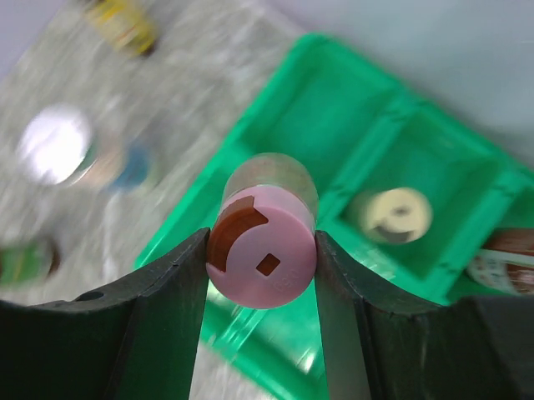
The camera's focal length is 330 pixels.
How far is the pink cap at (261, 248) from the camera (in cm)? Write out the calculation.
Real size ≈ 5.2 cm
Opposite edges: (261, 185), (261, 307)
Size in pixels = 307 − 185 = 122 px
Depth = focal length × real size ÷ size in pixels = 330 × 5.2 ÷ 122 = 14.1 cm
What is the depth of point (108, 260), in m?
0.40
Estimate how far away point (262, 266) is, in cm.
13.2
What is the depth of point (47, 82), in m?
0.42
